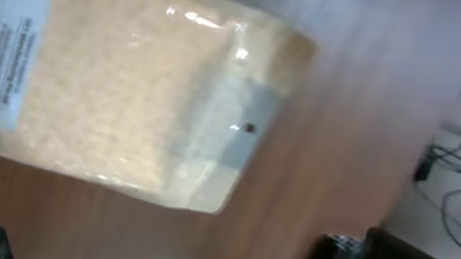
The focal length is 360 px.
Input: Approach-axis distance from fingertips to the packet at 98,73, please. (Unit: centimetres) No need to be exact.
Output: ~13 cm
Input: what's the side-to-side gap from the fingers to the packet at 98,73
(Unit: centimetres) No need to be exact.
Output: 5 cm left
